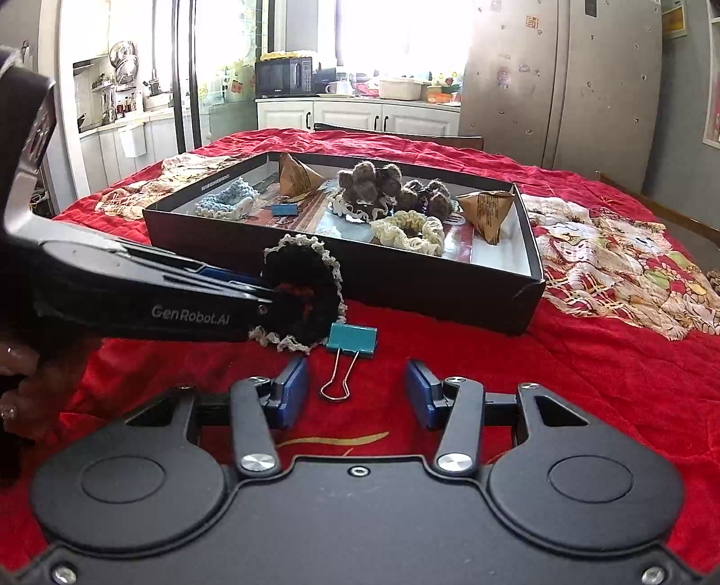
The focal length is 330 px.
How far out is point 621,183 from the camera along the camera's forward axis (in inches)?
43.00

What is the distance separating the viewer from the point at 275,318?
178 mm

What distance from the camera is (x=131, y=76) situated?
259.8 centimetres

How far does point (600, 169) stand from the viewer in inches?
43.85

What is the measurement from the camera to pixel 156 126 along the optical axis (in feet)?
7.098

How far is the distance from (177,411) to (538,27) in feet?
5.182

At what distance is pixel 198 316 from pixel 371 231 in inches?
7.97

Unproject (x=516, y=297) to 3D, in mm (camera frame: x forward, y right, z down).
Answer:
(178, 91, 8)

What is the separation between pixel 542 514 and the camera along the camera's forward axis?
0.124 feet

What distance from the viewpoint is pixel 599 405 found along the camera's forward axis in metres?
0.141

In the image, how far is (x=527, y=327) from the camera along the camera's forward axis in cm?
19.5

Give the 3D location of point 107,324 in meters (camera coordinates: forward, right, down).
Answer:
(0.079, -0.075, 0.012)

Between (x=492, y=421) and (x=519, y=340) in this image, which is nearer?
(x=492, y=421)

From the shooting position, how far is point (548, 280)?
0.807 feet

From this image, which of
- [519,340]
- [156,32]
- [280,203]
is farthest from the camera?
[156,32]

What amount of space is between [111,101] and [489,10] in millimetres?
3824

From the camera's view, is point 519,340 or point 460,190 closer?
point 519,340

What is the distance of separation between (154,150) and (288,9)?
158.7 cm

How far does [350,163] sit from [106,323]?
358 millimetres

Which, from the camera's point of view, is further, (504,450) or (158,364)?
(158,364)

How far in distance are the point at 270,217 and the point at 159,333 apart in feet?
0.768

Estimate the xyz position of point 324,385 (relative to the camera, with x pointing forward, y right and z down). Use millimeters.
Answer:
(157, -17, 50)

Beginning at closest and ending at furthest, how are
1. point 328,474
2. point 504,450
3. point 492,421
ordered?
point 328,474
point 492,421
point 504,450
